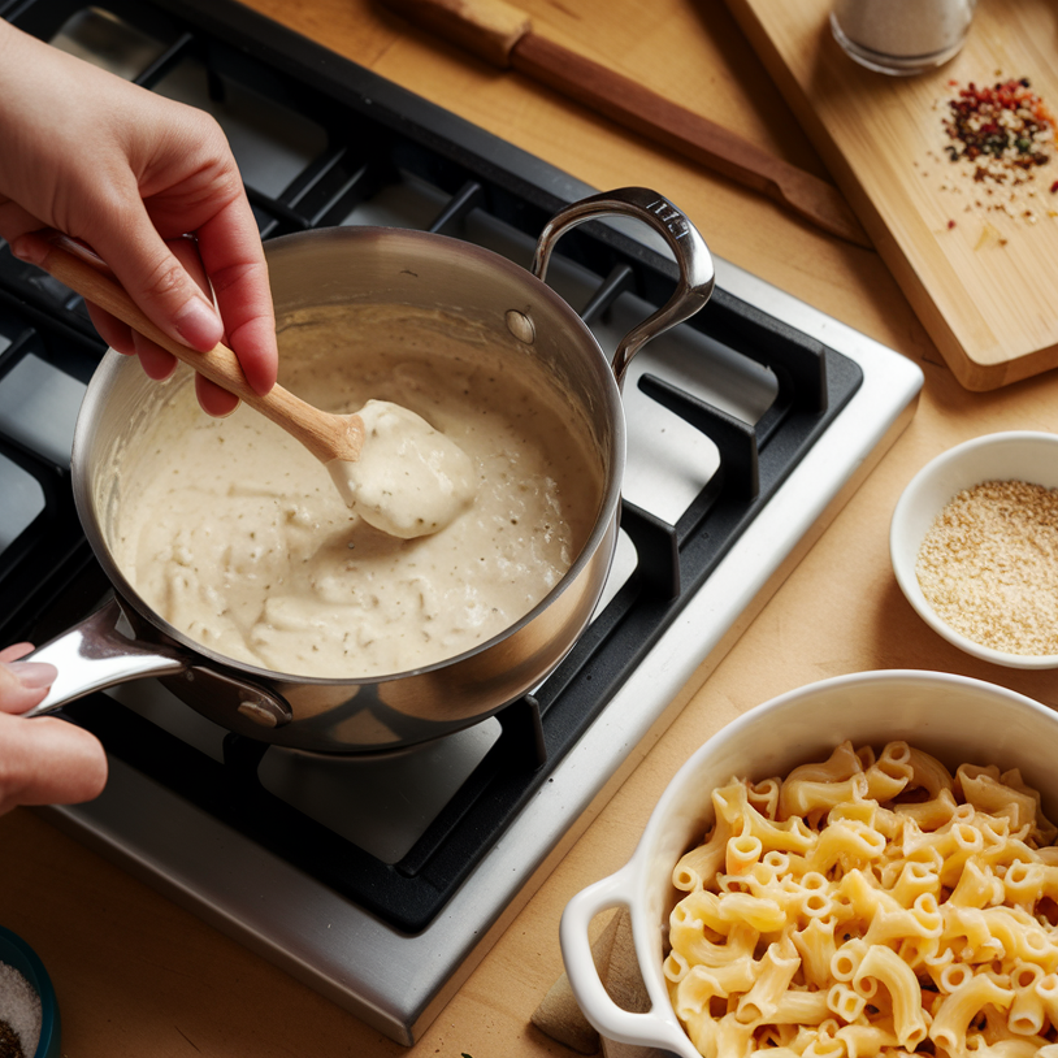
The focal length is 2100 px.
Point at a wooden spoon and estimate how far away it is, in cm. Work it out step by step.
Position in the image: (350, 445)
Edge pixels: (47, 258), (458, 508)
Size in the image = √((458 - 47)² + (508 - 258)²) = 481 px
Physical size ≈ 18.7 cm
Depth = focal length · physical size / size in the image = 2100 · 18.7 / 481 = 81.6 cm
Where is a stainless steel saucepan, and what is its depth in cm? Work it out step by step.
Position in the image: (447, 679)
Edge pixels: (43, 711), (671, 206)
Size in the image = √((671 - 43)² + (711 - 206)²) = 806 px
Physical size ≈ 29.4 cm
Depth = focal length · physical size / size in the image = 2100 · 29.4 / 806 = 76.6 cm
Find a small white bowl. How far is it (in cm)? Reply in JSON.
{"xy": [1052, 476], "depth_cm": 88.6}
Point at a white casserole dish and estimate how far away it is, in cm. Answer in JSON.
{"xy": [954, 740], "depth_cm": 79.1}
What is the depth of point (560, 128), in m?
0.986
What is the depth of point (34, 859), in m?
0.854
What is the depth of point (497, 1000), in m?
0.826
